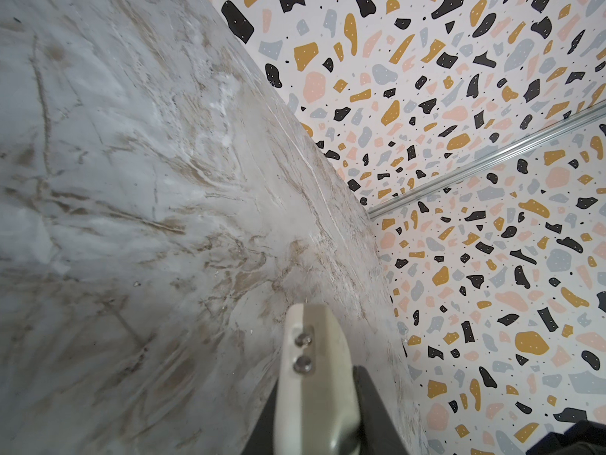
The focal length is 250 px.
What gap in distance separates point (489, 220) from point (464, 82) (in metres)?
0.384

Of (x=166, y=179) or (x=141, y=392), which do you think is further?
(x=166, y=179)

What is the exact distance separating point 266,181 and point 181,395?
0.814 feet

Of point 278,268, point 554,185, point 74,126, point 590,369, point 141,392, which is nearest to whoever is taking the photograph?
point 141,392

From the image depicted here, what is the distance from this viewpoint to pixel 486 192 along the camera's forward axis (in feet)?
2.510

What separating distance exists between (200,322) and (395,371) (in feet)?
1.636

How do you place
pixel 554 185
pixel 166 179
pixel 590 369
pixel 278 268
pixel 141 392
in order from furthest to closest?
pixel 554 185, pixel 590 369, pixel 278 268, pixel 166 179, pixel 141 392

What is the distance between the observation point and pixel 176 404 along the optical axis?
160mm

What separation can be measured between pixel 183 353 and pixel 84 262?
78mm

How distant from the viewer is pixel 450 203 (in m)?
0.814

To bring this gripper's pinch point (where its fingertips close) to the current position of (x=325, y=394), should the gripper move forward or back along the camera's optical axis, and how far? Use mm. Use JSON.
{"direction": "back", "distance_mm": 32}

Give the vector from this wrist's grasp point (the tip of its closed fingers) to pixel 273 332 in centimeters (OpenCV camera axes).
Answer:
(-3.5, 4.4, 16.5)

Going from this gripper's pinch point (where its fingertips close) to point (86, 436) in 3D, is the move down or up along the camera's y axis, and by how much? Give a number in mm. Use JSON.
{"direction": "down", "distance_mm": 37}

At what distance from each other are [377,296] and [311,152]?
363mm

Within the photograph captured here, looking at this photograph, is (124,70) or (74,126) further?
(124,70)

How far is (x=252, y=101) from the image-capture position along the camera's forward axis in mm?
404

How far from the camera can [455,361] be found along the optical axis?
655 mm

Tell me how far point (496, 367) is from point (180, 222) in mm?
789

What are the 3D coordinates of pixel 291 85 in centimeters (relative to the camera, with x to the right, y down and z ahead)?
(-2.2, -28.0, 56.0)

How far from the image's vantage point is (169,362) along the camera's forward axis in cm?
16.6

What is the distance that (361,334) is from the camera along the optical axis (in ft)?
1.470

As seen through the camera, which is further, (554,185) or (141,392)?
(554,185)

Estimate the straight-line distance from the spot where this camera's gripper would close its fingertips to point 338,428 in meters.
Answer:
0.038

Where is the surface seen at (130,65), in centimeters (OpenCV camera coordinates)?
(-14.3, -12.6, 23.0)

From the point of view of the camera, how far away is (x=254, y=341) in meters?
0.232

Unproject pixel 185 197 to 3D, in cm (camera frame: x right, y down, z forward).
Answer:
(-10.0, -2.3, 22.7)

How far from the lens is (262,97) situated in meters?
0.445
